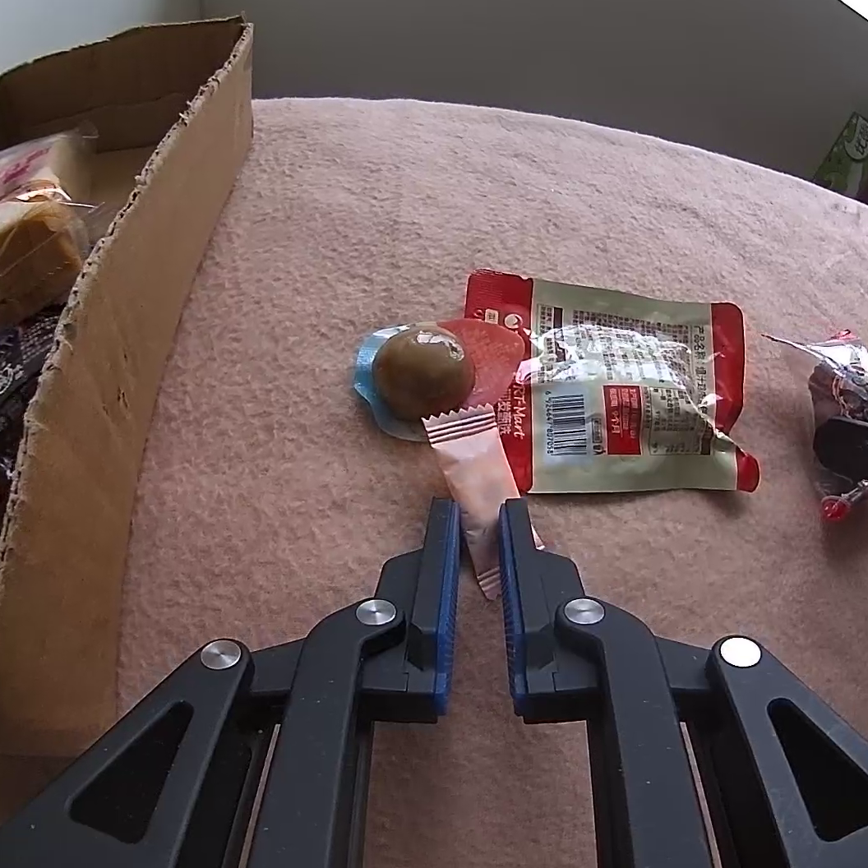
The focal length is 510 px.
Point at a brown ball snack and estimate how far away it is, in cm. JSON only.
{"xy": [422, 366], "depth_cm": 13.8}
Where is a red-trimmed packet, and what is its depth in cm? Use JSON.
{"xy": [627, 395], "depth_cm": 14.9}
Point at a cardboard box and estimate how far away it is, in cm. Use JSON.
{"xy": [143, 84], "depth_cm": 17.1}
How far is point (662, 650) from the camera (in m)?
0.07
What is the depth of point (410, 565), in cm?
9.7
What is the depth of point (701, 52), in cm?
60.7
